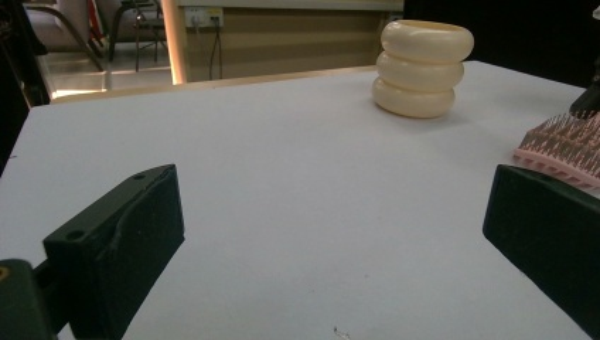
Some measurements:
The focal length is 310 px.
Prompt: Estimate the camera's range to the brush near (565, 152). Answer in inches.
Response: 10.6 inches or so.

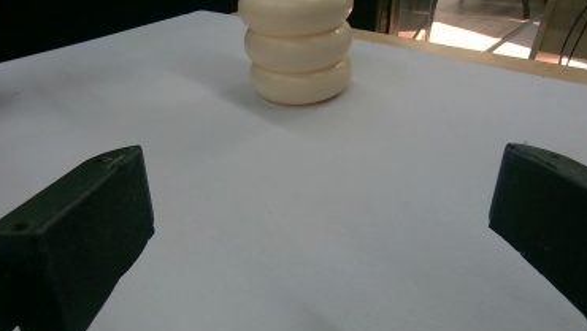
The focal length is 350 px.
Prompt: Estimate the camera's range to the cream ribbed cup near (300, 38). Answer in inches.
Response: 11.5 inches or so.

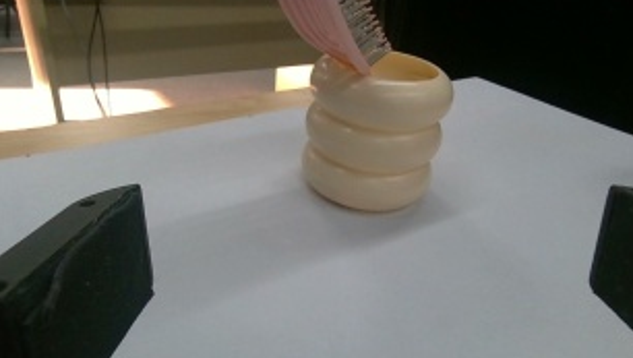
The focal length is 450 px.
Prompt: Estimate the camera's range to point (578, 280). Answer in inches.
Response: 11.6 inches or so.

